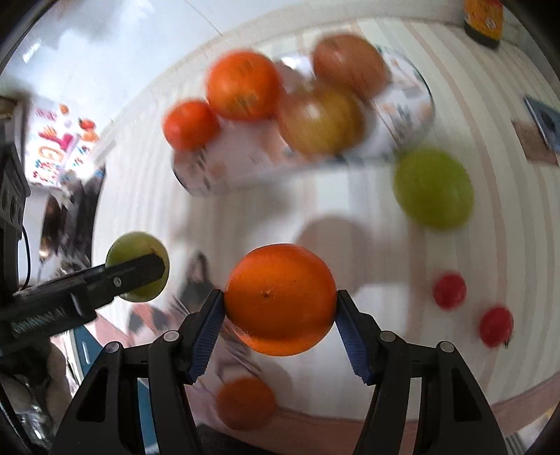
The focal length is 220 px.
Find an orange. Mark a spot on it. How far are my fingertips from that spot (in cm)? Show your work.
Where the fingertips would meet: pixel (280, 298), depth ≈ 12.9 cm
Orange: pixel (280, 291), depth ≈ 8.9 cm
Forward = object depth − fingertip depth = 8.9 − 12.9 = -4.0 cm
Right of the fingertips ≈ 0.0 cm
Down from the fingertips ≈ -1.4 cm
Straight-line distance = √(forward² + right² + down²) = √((-4.0)² + 0.0² + (-1.4)²) = 4.2 cm
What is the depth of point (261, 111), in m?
0.165
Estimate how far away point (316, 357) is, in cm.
15.1
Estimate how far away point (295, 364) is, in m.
0.157
